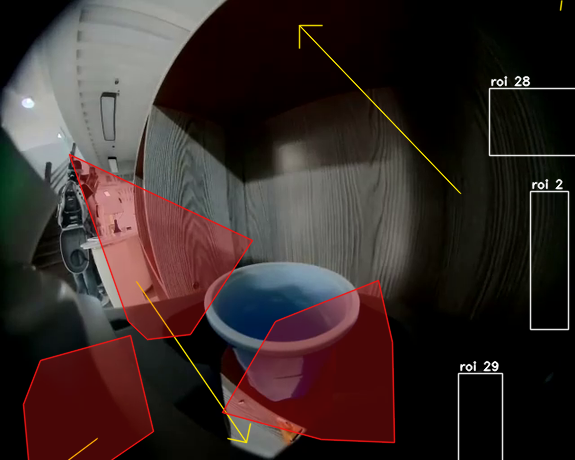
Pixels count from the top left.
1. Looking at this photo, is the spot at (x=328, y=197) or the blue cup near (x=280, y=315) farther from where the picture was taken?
The spot at (x=328, y=197)
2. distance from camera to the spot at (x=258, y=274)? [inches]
3.7 inches
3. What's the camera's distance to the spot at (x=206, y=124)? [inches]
5.4 inches
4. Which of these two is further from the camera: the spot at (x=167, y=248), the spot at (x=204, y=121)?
The spot at (x=204, y=121)
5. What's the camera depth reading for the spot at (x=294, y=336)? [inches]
4.1 inches
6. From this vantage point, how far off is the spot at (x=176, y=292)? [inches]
4.7 inches
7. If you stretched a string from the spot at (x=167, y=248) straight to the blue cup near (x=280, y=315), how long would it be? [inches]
5.2 inches
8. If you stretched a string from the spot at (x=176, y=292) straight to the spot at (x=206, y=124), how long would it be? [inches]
8.3 inches
